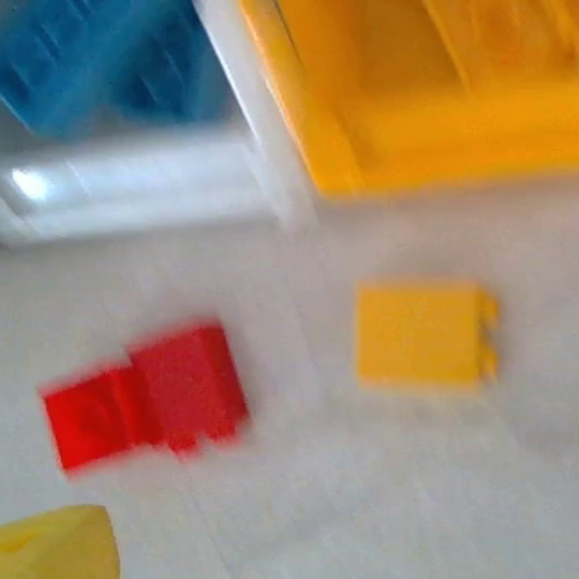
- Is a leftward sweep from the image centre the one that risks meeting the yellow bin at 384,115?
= no
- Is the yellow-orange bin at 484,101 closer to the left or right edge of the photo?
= right
